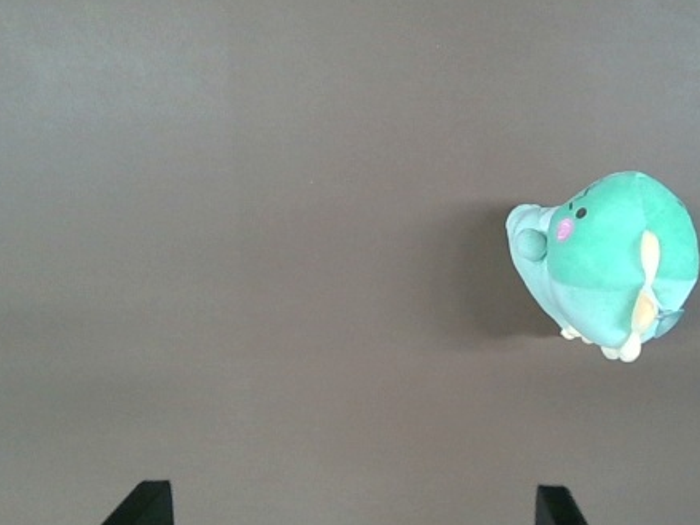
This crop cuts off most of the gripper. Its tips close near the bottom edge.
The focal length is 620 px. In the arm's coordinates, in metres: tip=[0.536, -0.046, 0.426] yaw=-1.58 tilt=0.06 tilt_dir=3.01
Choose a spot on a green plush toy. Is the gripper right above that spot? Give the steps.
Green plush toy: pixel (608, 260)
Spot straight below the gripper: (388, 259)
Error right in the picture: about 0.151 m
Error up in the picture: about 0.022 m
Picture right, in the arm's axes = (cos(yaw), sin(yaw)) = (cos(-1.58), sin(-1.58)) = (-0.009, -1.000)
Picture up, in the arm's axes = (-sin(yaw), cos(yaw)) = (1.000, -0.009)
Move = error right * picture right + error up * picture up = 0.151 * (-0.009, -1.000) + 0.022 * (1.000, -0.009) = (0.021, -0.151) m
Target = tip + move = (0.536, -0.046) + (0.021, -0.151) = (0.557, -0.197) m
Length of the move = sqrt(0.021^2 + (-0.151)^2) = 0.152 m
Lined up (within 0.02 m)? 0.152 >= 0.02, so no
